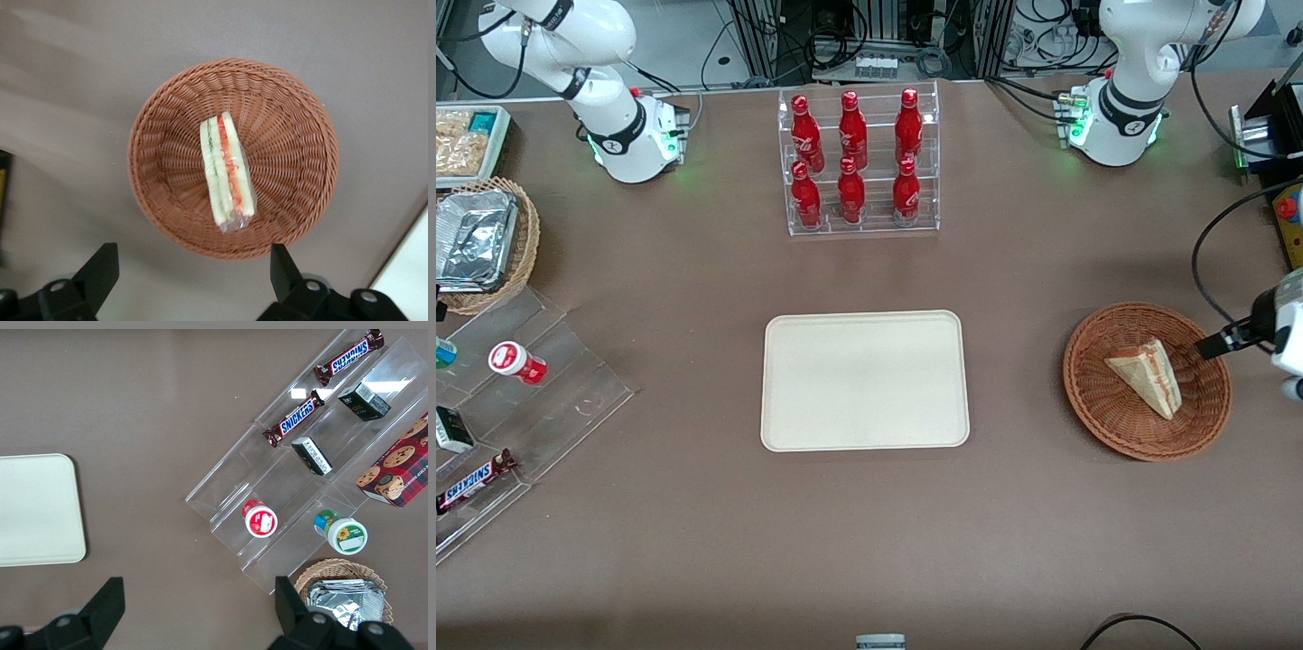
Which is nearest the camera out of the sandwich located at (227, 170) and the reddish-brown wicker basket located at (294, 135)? Between the sandwich located at (227, 170) and the reddish-brown wicker basket located at (294, 135), the one that comes first in depth is the sandwich.
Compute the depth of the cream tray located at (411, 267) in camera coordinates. The camera is separated from the cream tray located at (411, 267) by 17.5 inches.
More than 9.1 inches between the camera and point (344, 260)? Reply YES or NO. YES.
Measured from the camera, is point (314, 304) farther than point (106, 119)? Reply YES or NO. NO.
